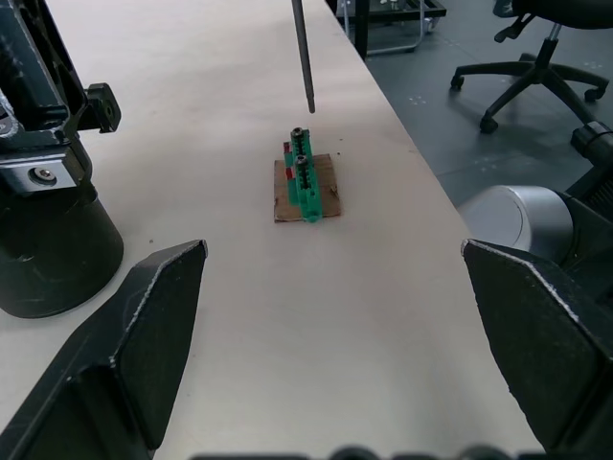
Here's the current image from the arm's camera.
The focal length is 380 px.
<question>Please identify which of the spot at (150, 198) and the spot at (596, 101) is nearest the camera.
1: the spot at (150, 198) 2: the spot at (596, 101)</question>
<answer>1</answer>
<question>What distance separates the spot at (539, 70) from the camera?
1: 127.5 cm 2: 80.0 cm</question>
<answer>1</answer>
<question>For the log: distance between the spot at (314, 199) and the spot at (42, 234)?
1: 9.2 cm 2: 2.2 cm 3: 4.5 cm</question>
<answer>1</answer>
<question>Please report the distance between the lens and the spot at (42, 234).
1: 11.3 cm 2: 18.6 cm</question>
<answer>1</answer>
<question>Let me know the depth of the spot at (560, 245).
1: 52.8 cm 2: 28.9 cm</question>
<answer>2</answer>
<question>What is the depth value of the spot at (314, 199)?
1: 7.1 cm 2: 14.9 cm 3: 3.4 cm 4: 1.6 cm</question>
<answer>2</answer>
